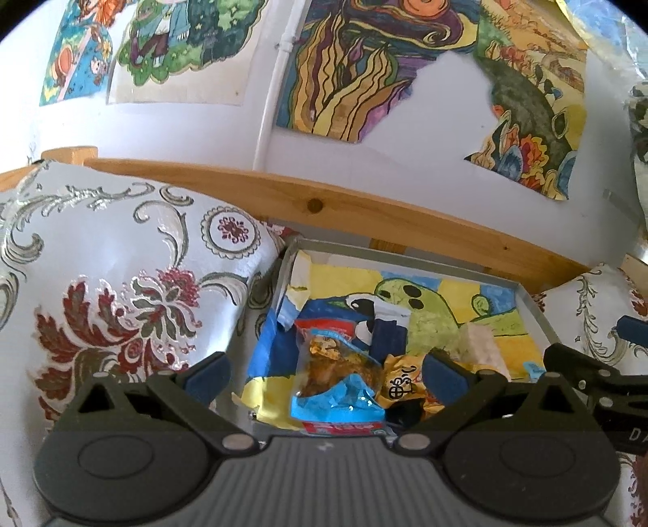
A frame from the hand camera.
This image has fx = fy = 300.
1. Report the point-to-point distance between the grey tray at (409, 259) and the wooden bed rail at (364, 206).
~3.7 inches
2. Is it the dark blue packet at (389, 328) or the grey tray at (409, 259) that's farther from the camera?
The grey tray is more distant.
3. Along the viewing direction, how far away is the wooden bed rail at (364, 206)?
I'd say 14.8 inches.
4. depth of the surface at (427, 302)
It's roughly 14.7 inches from the lens.
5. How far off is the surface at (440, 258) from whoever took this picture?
Looks like 15.9 inches.
